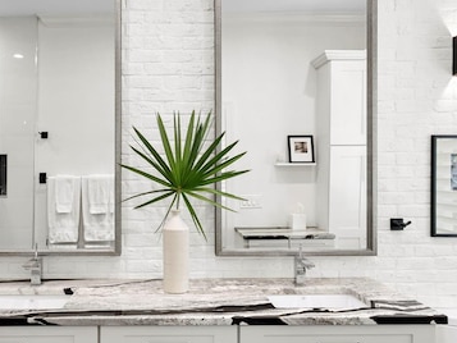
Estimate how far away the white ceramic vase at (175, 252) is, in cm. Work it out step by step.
Opposite edges: (176, 210), (175, 293)
True size ≈ 34.8 cm
Apparent size = √((176 - 175)² + (293 - 210)²) = 83 px
Focal length ≈ 510 px
Depth = focal length × true size / apparent size = 510 × 34.8 / 83 = 213.8 cm
